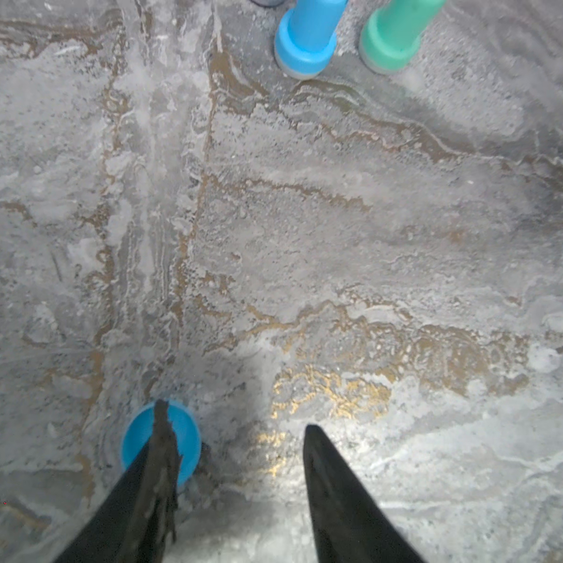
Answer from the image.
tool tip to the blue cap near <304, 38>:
0.142m
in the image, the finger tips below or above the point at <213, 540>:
above
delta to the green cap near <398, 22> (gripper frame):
0.065m to the right / 0.113m up / 0.095m forward
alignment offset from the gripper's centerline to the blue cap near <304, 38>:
0.026m to the right / 0.107m up
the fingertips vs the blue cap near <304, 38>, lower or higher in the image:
lower
